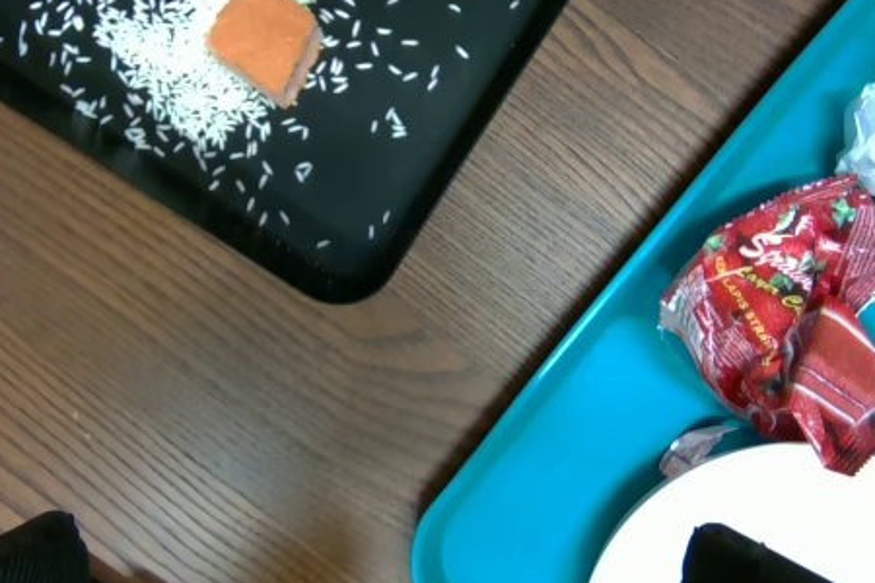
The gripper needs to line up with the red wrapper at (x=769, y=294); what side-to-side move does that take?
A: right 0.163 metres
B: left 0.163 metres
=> A
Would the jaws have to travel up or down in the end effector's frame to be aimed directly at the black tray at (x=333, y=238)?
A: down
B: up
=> A
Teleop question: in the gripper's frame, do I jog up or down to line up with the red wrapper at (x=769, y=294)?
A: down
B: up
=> A
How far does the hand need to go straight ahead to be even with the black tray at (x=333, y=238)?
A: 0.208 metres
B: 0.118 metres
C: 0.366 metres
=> A
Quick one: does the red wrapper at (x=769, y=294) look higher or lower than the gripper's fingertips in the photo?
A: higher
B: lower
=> A
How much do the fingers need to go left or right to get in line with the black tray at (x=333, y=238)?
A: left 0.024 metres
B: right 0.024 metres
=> A
